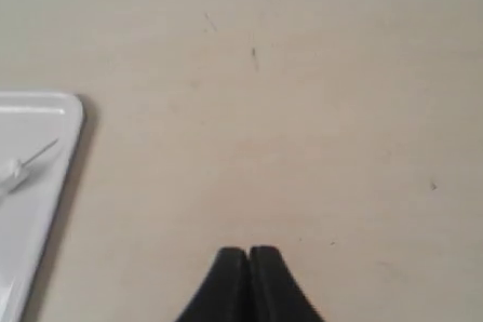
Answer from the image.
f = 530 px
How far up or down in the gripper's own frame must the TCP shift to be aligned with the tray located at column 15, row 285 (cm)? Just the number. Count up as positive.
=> -16.0
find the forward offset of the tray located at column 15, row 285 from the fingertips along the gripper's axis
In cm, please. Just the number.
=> 22.9
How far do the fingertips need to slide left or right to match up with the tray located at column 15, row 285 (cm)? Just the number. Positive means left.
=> 16.8
